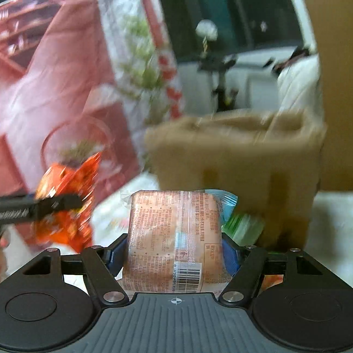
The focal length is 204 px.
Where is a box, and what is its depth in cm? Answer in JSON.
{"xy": [238, 162], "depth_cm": 29.0}
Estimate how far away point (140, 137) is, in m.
1.15
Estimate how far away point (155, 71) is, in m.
1.05
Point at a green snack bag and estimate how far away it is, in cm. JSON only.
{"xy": [243, 225], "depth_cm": 28.8}
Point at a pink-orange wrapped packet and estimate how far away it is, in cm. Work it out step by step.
Position in the image: (175, 234)
Edges: (128, 241), (222, 242)
Size in pixels = sqrt((222 - 128)^2 + (242 - 241)^2) = 94 px
True size: about 6.0 cm
Distance from the camera = focal length * true size / size in pixels = 204 * 6.0 / 94 = 13.0 cm
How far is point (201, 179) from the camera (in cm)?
34.3
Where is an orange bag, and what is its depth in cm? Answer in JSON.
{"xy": [64, 231], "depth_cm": 19.9}
